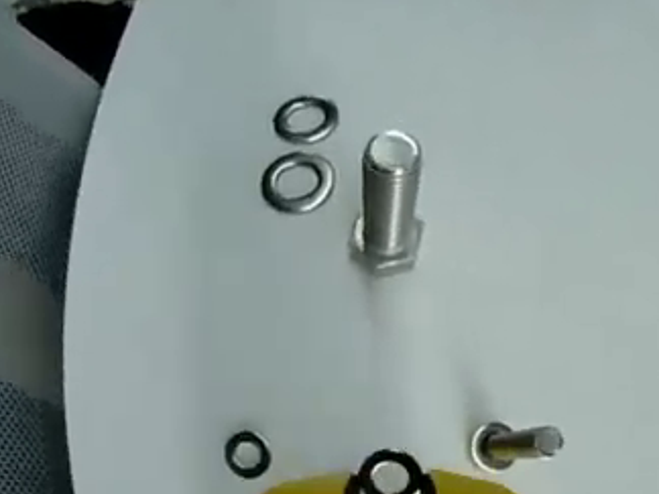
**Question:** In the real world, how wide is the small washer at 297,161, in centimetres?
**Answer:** 3.6 centimetres

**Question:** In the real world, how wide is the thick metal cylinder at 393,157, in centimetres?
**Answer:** 1.8 centimetres

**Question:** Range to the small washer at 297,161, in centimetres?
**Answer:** 21.4 centimetres

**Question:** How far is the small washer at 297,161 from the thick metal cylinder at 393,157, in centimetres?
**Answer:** 9.6 centimetres

